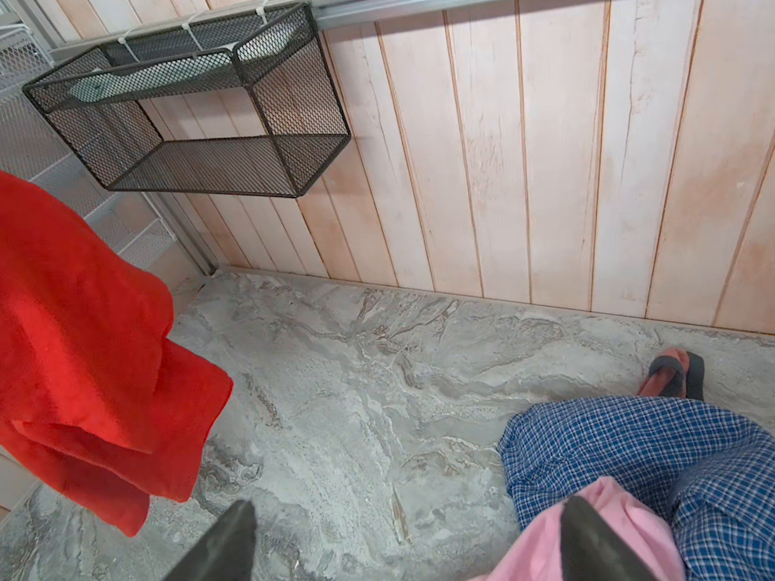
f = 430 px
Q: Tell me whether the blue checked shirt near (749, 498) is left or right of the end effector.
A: Confirmed: right.
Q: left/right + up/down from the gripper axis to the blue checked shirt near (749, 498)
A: The gripper should go 210 mm to the right and 142 mm down.
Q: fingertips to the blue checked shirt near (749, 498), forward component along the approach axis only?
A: I'd say 112 mm.
